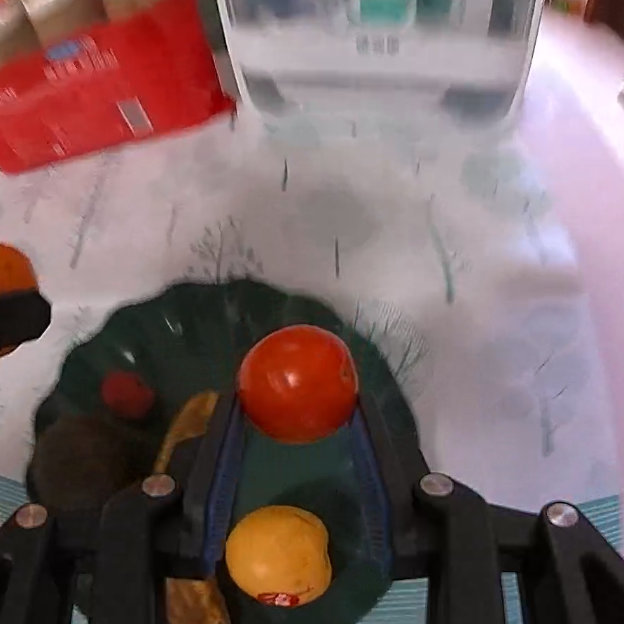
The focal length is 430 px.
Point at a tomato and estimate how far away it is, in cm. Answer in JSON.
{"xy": [297, 382], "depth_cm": 10.9}
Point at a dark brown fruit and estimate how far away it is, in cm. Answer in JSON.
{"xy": [84, 455], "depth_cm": 19.6}
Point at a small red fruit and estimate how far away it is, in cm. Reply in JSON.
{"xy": [127, 392], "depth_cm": 23.9}
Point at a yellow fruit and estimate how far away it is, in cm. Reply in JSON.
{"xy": [278, 553], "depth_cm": 17.0}
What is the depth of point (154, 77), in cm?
33.0
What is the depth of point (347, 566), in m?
0.188
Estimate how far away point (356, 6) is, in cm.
26.4
